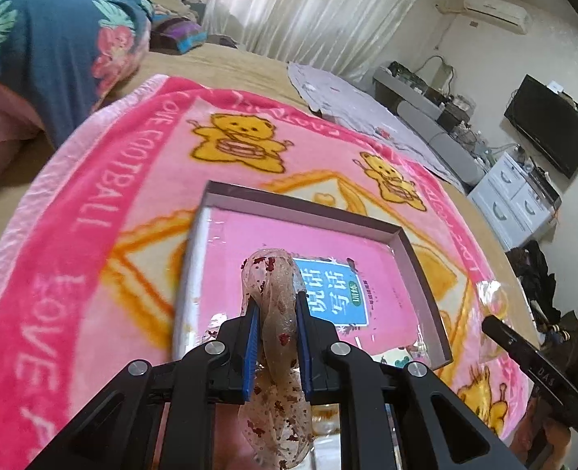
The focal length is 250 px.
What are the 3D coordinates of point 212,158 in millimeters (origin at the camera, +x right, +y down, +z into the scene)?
(-119, -120, 368)

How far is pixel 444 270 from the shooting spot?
423 mm

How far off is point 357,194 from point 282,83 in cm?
68.3

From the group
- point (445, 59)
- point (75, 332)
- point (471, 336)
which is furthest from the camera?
point (445, 59)

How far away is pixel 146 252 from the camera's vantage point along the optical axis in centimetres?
22.9

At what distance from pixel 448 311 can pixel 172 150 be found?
0.523 metres

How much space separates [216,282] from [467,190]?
75.34 inches

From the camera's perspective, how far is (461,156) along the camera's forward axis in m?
1.514

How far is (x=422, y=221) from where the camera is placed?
515mm

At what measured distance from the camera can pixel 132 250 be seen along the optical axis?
0.223 m

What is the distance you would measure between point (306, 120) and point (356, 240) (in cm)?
40.0

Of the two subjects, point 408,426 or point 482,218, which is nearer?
point 408,426

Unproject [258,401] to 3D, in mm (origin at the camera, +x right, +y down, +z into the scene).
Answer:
(-13, 75, 94)

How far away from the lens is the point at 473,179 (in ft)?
4.667

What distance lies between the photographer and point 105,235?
22.0cm

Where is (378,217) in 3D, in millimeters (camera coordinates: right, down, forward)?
(165, -33, 443)

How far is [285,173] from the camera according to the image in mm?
410

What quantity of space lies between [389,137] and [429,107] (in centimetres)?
163.8

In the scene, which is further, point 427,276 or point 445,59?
point 445,59

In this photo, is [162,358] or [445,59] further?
[445,59]

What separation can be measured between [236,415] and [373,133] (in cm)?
87.1

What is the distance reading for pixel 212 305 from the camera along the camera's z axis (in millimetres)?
221

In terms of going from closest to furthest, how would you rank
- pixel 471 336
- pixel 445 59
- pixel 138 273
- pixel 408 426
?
pixel 408 426
pixel 138 273
pixel 471 336
pixel 445 59
